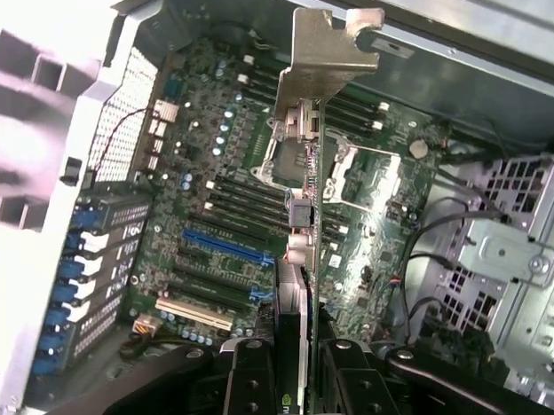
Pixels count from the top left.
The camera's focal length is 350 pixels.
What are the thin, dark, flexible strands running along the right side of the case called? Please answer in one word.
Cables

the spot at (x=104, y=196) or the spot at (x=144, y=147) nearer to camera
spot at (x=104, y=196)

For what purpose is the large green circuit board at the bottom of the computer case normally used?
It connects the components of a computer and allows them to communicate with one another.

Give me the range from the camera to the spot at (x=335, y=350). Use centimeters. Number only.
10.2

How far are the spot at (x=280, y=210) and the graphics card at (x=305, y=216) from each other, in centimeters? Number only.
24.7

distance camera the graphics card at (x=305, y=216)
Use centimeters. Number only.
13.5

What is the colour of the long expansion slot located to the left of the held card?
Blue

